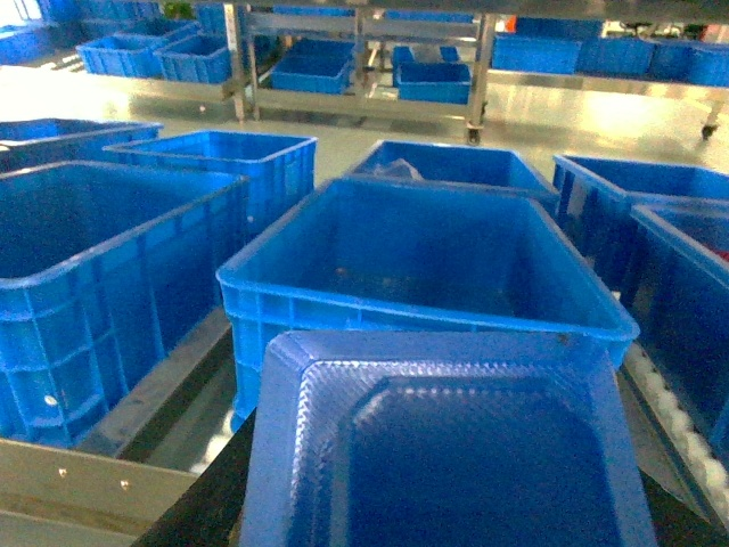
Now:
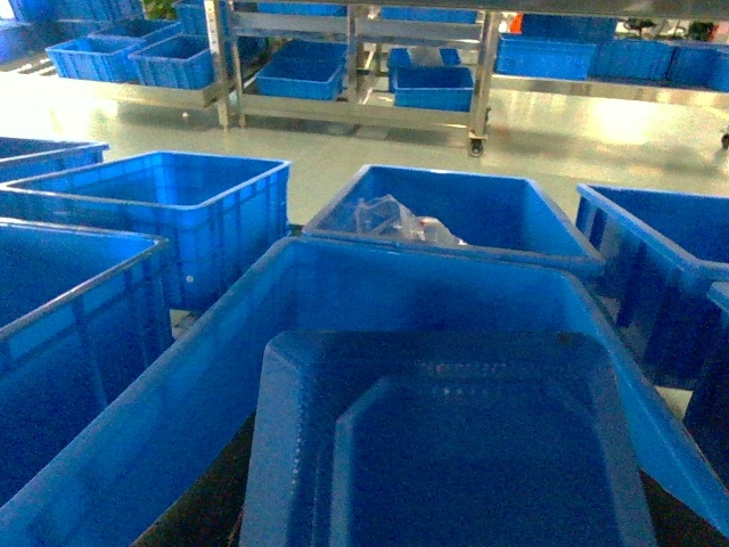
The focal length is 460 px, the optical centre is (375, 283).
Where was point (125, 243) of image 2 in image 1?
[217, 180]
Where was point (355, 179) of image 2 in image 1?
[372, 150]
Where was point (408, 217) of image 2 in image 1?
[416, 175]
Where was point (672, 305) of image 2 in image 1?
[612, 229]
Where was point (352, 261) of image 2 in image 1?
[379, 194]
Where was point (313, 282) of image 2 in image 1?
[350, 210]
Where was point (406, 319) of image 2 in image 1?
[417, 238]
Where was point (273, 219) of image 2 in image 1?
[305, 183]
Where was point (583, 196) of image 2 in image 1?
[557, 163]
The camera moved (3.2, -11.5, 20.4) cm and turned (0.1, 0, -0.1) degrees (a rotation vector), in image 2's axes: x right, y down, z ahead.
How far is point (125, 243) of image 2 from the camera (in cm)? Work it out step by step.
Same point in image 1: (217, 180)
Lens distortion: small
Without the rotation = (217, 180) rotated by (-0.1, 0, 0.1) degrees = (217, 181)
Disparity in x = 217 - 125 = 92 px
Pixels from centre = 217 - 375 = -158 px
Depth = (focal length · move right - pixels from centre · move ahead) / disparity = (460 · 3.2 - (-158) · 20.4) / 92 = (1472 - (-3223.2)) / 92 = 4695.2 / 92 = 51.0 cm
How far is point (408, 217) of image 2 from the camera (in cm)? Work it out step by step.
Same point in image 1: (416, 175)
Lens distortion: small
Without the rotation = (416, 175) rotated by (-0.1, 0, 0.1) degrees = (416, 176)
Disparity in y = 176 - 217 = -41 px
Pixels from centre = 176 - 283 = -107 px
Depth = (focal length · move down - pixels from centre · move ahead) / disparity = (460 · (-11.5) - (-107) · 20.4) / (-41) = (-5290 - (-2182.8)) / (-41) = -3107.2 / (-41) = 75.8 cm
